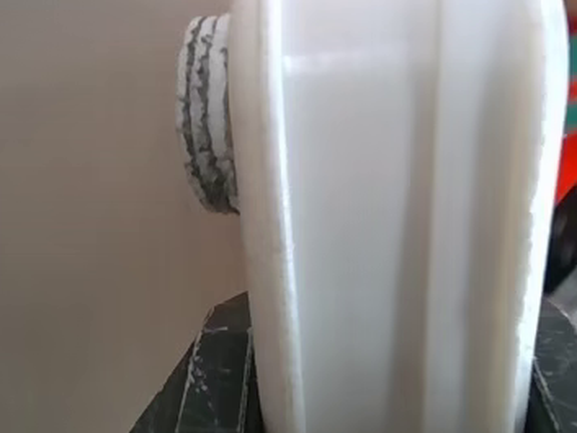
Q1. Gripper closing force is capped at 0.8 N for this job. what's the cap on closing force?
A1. 0.8 N

Q2. How distant is the spot at pixel (445, 427) from the spot at (388, 201)? Round it.
A2. roughly 2 cm

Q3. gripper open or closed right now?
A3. Open, fingers apart

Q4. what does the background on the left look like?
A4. It's a plain, smooth beige-brown surface.

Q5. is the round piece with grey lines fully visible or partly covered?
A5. It's partly covered by the big white piece in front of it.

